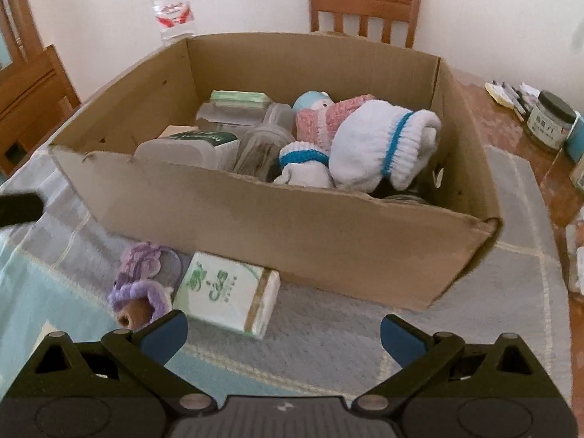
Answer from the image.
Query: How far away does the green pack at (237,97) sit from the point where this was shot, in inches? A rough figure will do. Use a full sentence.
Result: The distance between the lens and the green pack at (237,97) is 11in.
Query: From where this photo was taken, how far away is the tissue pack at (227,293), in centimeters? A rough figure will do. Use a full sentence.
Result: Seen from the camera, the tissue pack at (227,293) lies at a depth of 19cm.
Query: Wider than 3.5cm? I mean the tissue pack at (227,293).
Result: Yes
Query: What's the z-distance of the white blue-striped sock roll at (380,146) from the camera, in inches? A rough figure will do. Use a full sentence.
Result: Seen from the camera, the white blue-striped sock roll at (380,146) lies at a depth of 7in.
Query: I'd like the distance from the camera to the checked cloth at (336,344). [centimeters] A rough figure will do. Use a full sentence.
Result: The checked cloth at (336,344) lies at roughly 19cm from the camera.
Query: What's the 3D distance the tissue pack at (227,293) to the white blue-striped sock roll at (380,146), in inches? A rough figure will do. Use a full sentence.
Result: Going straight from the tissue pack at (227,293) to the white blue-striped sock roll at (380,146) covers 5in.
